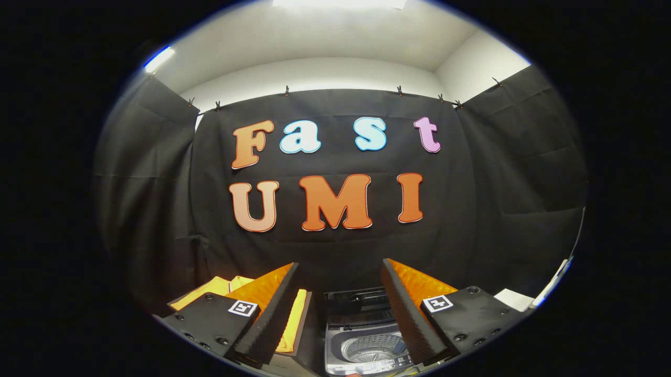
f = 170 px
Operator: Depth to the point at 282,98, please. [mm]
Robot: 924 mm
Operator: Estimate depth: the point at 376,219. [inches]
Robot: 35.3 in
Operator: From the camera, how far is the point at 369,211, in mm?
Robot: 894 mm
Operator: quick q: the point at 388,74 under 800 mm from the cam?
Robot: no
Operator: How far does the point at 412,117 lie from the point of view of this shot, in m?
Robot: 0.993 m
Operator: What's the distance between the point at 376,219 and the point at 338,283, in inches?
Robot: 19.3 in
